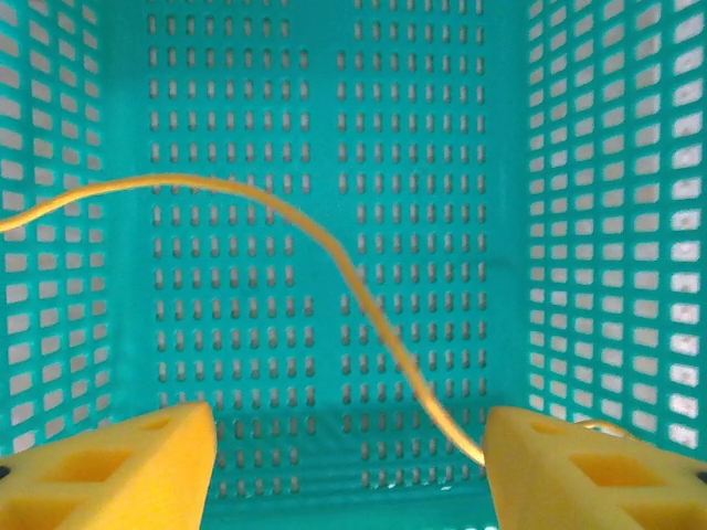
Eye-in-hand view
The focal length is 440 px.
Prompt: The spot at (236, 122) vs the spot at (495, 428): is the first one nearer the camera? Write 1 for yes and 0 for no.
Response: 0

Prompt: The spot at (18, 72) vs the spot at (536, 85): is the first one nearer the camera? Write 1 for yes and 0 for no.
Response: 1

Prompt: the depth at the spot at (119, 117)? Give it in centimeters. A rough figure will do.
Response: 20

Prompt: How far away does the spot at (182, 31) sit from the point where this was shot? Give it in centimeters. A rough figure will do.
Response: 20

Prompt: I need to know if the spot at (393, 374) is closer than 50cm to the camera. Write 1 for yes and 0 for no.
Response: 1

